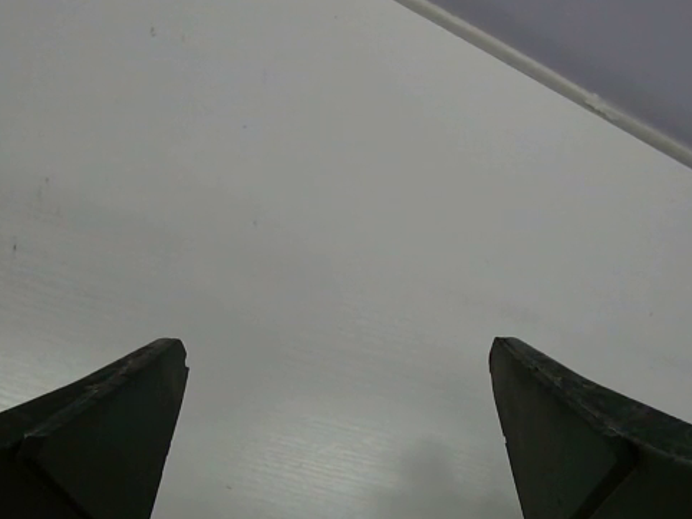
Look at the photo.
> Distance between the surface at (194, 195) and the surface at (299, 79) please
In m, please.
Roughly 0.125 metres in a straight line.
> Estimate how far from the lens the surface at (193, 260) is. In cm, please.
33.1 centimetres from the camera.
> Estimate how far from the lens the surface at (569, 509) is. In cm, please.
Somewhere near 9.3 centimetres.
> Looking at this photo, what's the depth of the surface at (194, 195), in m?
It's 0.345 metres away.
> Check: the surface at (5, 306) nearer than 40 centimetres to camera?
Yes.
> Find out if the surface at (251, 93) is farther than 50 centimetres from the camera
No.
